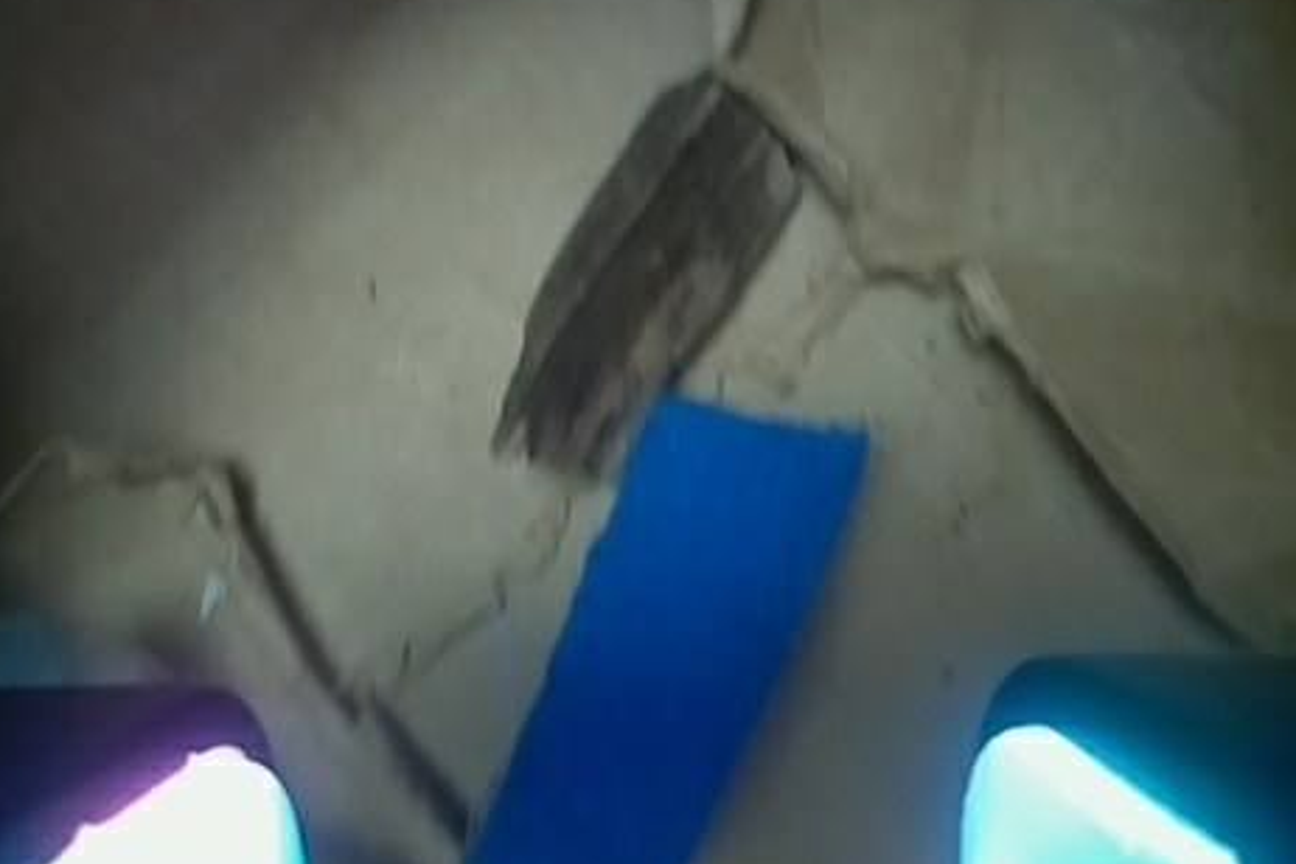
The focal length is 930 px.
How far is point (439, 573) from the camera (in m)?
0.14
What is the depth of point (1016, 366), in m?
0.14
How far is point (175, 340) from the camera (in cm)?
14.0
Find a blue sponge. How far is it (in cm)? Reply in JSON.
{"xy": [705, 573], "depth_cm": 12.2}
